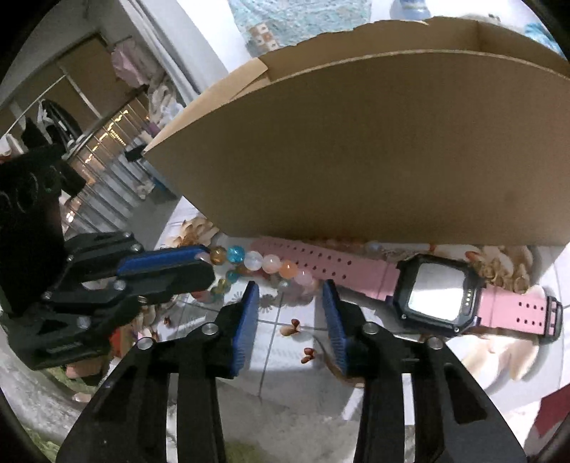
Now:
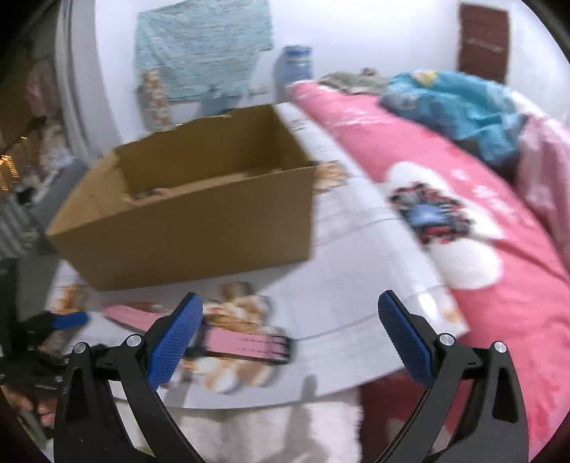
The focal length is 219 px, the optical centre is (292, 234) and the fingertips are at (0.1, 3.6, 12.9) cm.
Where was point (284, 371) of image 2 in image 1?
[548, 353]
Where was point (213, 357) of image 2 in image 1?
[475, 335]
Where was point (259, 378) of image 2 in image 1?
[525, 366]
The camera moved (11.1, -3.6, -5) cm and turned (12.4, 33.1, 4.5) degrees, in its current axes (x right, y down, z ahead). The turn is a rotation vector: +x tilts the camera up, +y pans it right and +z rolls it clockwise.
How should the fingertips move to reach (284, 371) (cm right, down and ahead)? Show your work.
Same point in image 1: (548, 353)
Lens distortion: too large to triangulate
Depth ≈ 14.4 cm
Right of the camera ≈ -0.6 cm
Down from the camera ≈ 10.4 cm
Offset = (right, down, depth) − fingertips = (-0.6, 10.4, 14.4) − (0.1, 3.6, 12.9) = (-0.7, 6.8, 1.5) cm
Between the fingers? no
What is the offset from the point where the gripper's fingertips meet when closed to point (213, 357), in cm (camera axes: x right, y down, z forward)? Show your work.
Same point in image 1: (475, 335)
Lens distortion: too large to triangulate
Depth ≈ 15.1 cm
Right of the camera ≈ -6.4 cm
Down from the camera ≈ 10.0 cm
Offset = (right, down, depth) − fingertips = (-6.4, 10.0, 15.1) − (0.1, 3.6, 12.9) = (-6.5, 6.4, 2.2) cm
Between the fingers? no
